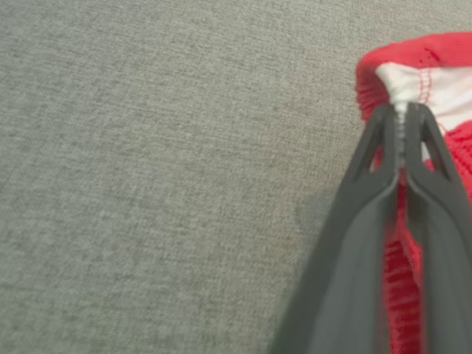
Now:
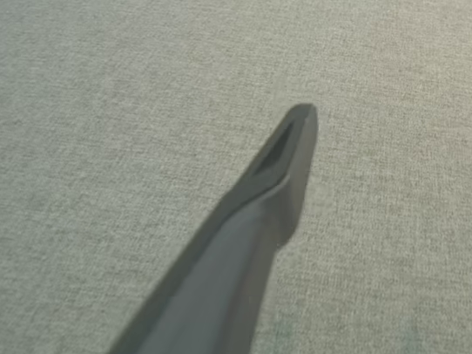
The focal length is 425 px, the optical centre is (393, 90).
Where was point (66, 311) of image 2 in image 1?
out of view
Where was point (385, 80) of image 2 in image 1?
[247, 128]
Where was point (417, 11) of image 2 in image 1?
[318, 3]
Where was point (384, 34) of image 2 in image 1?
[261, 40]
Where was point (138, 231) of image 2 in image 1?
out of view
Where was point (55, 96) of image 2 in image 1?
out of view
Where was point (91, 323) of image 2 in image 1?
out of view
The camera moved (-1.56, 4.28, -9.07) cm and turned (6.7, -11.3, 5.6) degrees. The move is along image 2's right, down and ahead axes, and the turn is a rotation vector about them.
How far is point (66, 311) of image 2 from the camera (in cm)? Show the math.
Same point in image 1: out of view, so can't triangulate
Depth ≈ 14.1 cm
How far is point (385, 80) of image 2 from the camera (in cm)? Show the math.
Same point in image 1: (247, 128)
Lens distortion: small
With the camera's turn undone = (247, 128) rotated by (-6.7, 11.3, -5.6) degrees = (341, 186)
Shift in y = 186 - 80 = 106 px
Pixels from centre = 186 - 90 = 96 px
Depth = (focal length · move down - pixels from centre · move ahead) / shift = (425 · 4.28 - 96 · (-9.07)) / 106 = (1819 - (-870.72)) / 106 = 2689.72 / 106 = 25.4 cm
